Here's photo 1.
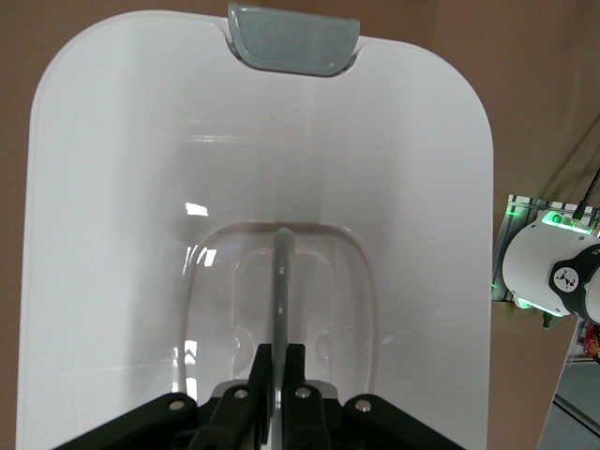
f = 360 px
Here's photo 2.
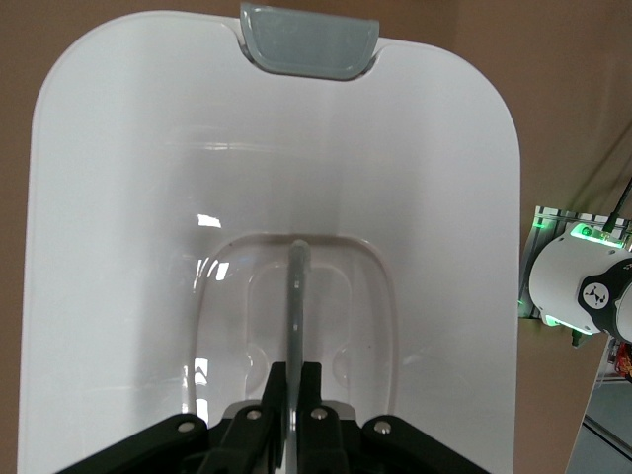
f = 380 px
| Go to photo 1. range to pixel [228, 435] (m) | 0.090 |
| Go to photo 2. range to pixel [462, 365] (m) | 0.202 |
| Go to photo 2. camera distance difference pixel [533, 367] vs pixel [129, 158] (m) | 0.445 |
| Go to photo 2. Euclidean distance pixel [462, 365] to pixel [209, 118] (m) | 0.179 |
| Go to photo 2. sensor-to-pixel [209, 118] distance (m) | 0.179 |
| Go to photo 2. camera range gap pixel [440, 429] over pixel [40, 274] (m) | 0.037 |
